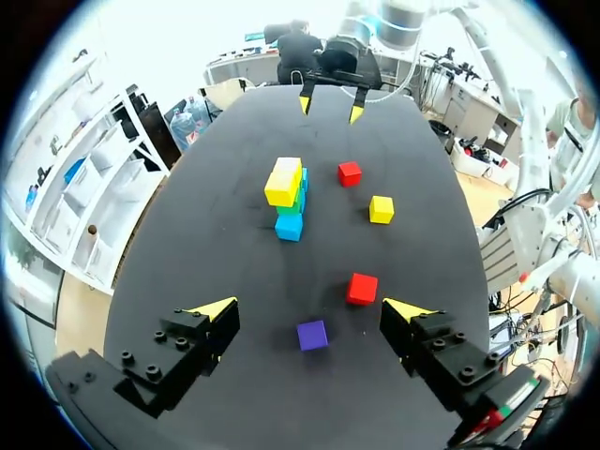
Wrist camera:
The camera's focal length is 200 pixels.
In this image, the depth of the surface at (206,162) is roughly 39.7 centimeters.
The surface at (373,123) sits 45.7 centimeters from the camera.
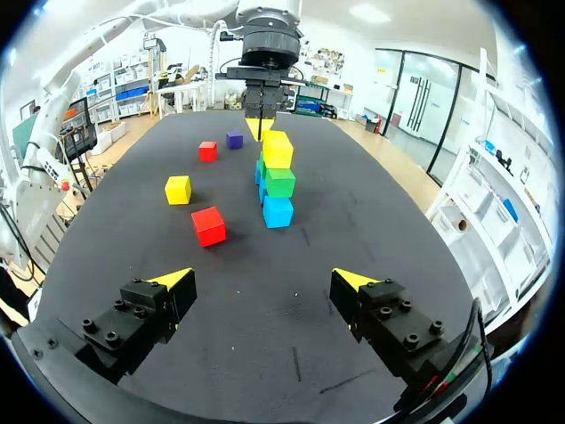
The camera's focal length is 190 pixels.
In this image, the depth of the surface at (321,106) is roughly 375.7 centimeters.
The surface at (311,176) sits 34.8 centimeters from the camera.
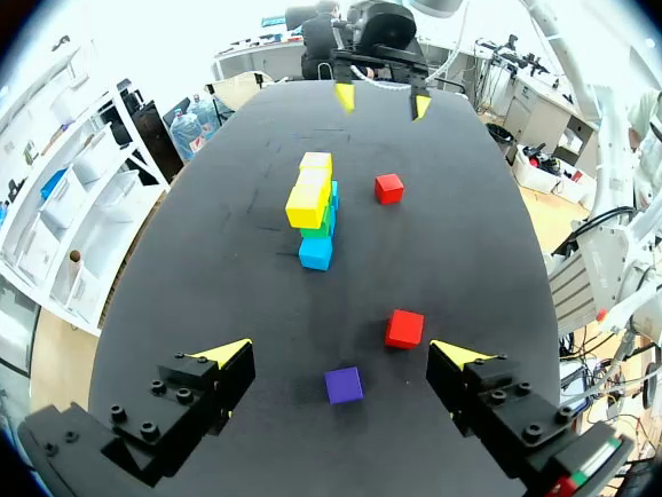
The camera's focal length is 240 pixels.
In this image, the depth of the surface at (512,355) is roughly 20.3 centimeters.
The surface at (367,410) sits 19.5 centimeters from the camera.
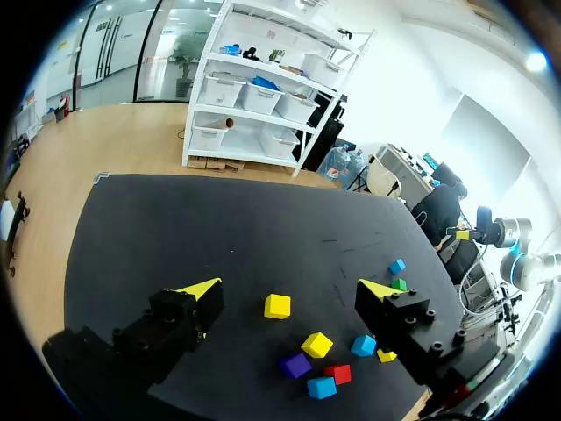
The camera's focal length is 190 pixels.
In this image, the depth of the surface at (261,360) is roughly 19.6 centimeters.
The surface at (273,231) sits 36.6 centimeters from the camera.
